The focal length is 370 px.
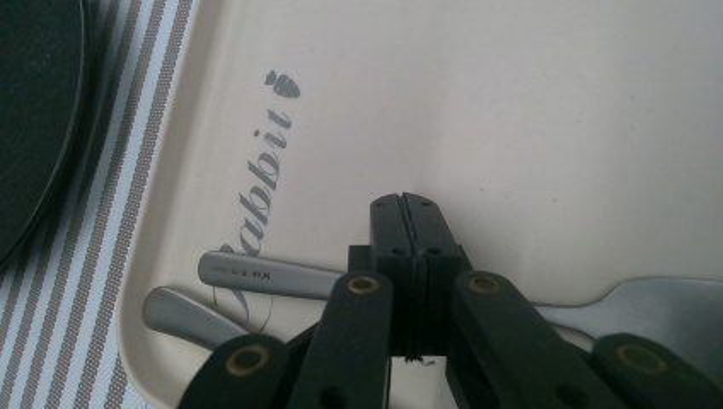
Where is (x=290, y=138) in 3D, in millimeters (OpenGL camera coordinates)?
(-26, 24, -137)

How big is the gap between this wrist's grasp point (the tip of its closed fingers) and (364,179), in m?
0.02

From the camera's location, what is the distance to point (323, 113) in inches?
5.20

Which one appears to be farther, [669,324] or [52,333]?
[52,333]

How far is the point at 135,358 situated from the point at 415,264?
0.13 meters

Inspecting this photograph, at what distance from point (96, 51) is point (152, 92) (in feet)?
0.23

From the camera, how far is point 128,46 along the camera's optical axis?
0.20 meters

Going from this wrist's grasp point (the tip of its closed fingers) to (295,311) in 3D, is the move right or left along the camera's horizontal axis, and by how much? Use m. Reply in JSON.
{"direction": "left", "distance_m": 0.032}

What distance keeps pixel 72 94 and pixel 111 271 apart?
0.10 meters

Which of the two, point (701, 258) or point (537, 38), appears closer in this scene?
point (701, 258)

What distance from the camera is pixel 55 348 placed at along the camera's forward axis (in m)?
0.18

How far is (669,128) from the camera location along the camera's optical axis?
0.283 ft

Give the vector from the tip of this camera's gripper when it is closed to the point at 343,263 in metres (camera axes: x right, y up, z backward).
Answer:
(-0.016, -0.013, -0.006)

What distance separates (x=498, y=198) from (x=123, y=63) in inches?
8.26

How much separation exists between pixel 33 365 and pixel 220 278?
0.454 feet

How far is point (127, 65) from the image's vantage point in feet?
0.65

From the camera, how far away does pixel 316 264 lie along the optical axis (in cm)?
12.3

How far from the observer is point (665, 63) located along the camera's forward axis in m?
0.09

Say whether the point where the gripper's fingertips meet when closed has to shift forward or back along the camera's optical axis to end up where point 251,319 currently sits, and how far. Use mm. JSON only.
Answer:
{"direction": "forward", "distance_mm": 18}

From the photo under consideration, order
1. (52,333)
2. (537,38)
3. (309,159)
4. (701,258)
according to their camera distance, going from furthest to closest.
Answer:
(52,333), (309,159), (537,38), (701,258)

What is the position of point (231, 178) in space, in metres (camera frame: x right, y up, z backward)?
(-0.052, 0.010, -0.147)

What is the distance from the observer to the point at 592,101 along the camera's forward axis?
9.4 centimetres

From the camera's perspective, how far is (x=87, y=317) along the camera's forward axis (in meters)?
0.18

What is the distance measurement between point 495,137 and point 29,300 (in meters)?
0.25

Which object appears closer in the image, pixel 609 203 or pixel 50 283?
pixel 609 203

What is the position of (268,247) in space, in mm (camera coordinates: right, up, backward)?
(-33, -16, -133)

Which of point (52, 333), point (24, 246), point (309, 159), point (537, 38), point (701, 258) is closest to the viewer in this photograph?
point (701, 258)
